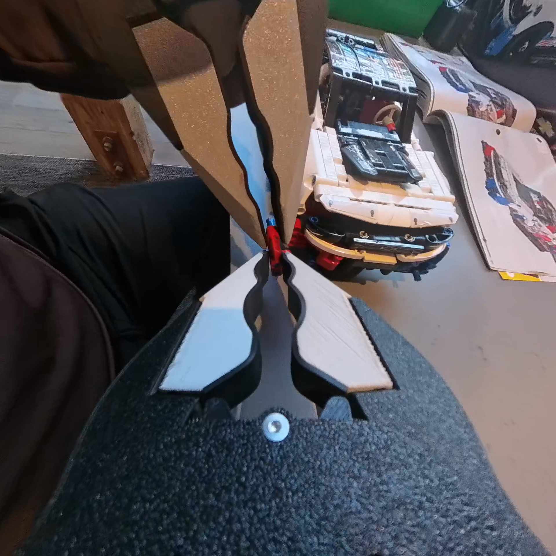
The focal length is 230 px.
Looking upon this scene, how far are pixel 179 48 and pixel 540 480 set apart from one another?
326mm

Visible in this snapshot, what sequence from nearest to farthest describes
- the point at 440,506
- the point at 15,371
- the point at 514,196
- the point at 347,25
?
the point at 440,506 → the point at 15,371 → the point at 514,196 → the point at 347,25

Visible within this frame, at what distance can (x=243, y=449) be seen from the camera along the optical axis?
0.157 ft

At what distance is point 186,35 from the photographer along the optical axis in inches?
3.54

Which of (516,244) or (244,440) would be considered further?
(516,244)

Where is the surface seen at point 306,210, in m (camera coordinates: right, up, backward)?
(0.020, 0.046, -0.161)

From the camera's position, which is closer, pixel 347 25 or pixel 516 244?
pixel 516 244

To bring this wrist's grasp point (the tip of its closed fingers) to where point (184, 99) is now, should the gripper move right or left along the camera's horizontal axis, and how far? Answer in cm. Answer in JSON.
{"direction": "left", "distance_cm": 3.9}

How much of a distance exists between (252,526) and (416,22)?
77.3 centimetres

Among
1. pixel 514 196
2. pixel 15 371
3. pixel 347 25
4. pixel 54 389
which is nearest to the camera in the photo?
pixel 15 371

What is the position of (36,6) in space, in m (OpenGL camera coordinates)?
(-0.128, 0.143, -0.123)

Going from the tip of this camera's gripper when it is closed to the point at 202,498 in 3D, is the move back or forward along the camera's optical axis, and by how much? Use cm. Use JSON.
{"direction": "back", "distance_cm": 11.1}

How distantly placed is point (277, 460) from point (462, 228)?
31.6cm

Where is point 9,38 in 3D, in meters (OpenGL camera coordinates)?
(-0.154, 0.137, -0.134)

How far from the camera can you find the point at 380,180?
16.2 cm

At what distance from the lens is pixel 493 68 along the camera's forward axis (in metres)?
0.449

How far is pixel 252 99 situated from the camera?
10.1 cm

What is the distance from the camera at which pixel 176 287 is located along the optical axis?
1.017 feet

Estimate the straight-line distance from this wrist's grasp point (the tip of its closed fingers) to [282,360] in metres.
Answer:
0.074

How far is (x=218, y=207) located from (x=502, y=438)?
36.1 centimetres

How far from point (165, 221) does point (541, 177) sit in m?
0.522

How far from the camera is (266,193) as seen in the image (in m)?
0.231

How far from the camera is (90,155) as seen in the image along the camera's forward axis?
105.8cm

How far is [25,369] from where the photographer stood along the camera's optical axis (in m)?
0.145

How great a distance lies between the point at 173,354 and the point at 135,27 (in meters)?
0.119

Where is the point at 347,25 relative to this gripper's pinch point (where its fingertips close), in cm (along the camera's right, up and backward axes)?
(13.9, 49.2, -31.4)
